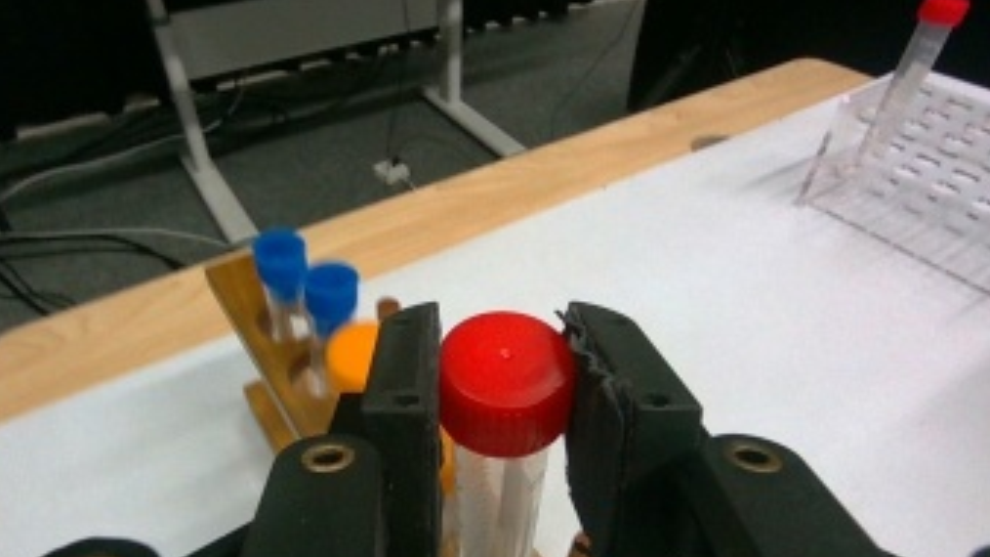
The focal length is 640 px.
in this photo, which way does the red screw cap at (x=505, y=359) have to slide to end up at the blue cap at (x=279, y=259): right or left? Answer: Left
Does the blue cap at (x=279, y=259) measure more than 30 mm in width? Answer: No
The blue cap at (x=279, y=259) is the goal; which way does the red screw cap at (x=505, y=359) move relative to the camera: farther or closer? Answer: Farther
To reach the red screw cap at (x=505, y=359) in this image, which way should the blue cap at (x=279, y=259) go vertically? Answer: Down
